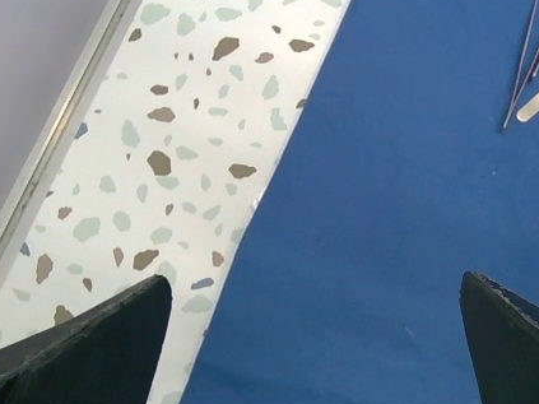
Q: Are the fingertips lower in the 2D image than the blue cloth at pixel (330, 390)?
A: no
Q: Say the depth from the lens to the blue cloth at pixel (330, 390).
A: about 0.32 m
